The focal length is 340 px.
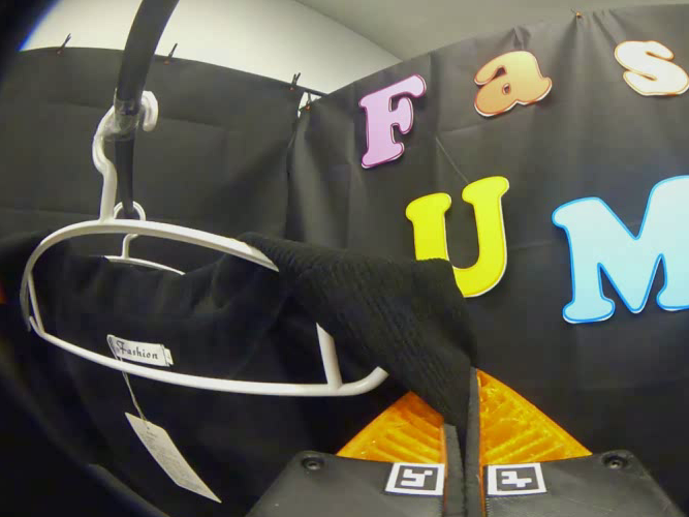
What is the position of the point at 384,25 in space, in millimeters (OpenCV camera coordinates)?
(138, -2323, 2270)

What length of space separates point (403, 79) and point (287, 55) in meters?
2.343

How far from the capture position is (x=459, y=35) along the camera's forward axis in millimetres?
2224

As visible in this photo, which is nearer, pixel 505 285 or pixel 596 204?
pixel 596 204

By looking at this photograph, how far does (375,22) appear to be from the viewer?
2.242 m

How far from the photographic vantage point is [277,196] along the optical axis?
1.314 metres

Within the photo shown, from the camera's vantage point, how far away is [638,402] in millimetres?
369

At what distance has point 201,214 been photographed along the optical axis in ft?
4.146

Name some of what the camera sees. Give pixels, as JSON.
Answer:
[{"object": "rail", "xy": [146, 25]}, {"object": "paper tag", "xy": [162, 455]}, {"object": "hanger", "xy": [145, 226]}]

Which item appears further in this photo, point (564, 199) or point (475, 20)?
point (475, 20)

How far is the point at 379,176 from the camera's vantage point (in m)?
1.012

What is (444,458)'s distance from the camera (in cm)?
7.5

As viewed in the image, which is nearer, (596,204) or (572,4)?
(596,204)

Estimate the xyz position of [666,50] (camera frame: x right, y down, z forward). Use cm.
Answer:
(73.8, -60.7, 35.3)

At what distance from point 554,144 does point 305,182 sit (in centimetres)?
88.1

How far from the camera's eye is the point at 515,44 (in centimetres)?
72.2

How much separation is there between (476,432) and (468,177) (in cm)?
79.4

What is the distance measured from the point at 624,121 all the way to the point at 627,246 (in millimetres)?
336
